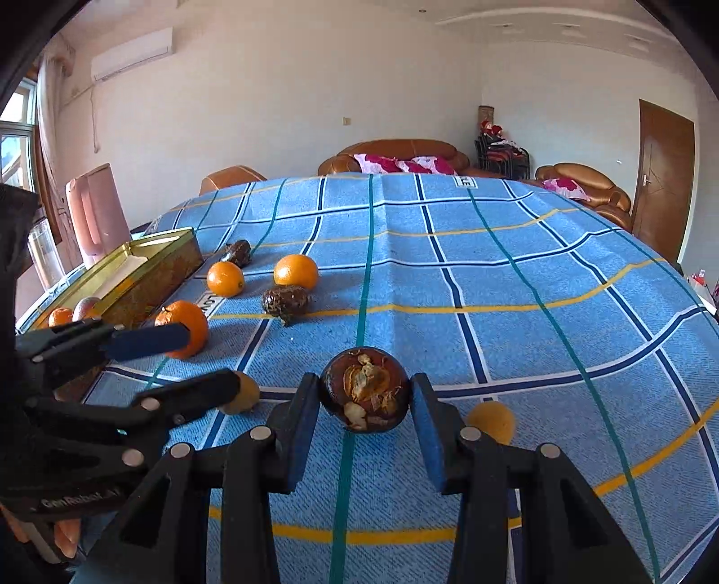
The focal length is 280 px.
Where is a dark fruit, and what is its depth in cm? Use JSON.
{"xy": [365, 384], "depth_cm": 10.7}
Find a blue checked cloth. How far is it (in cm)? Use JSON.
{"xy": [498, 289], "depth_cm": 22.7}
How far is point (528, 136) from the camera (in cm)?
287.2
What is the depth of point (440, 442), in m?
0.07
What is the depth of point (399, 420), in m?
0.11
